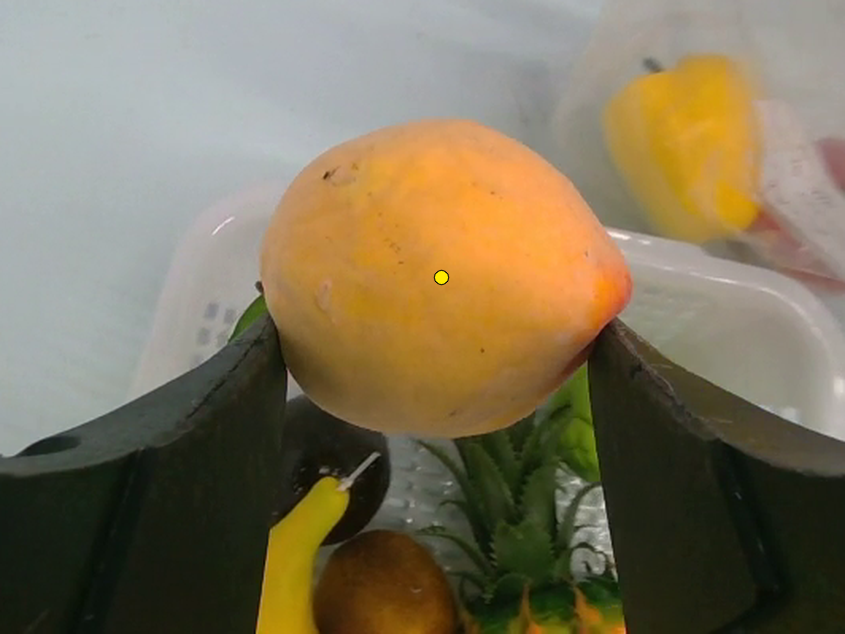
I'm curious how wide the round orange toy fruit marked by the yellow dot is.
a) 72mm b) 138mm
a)
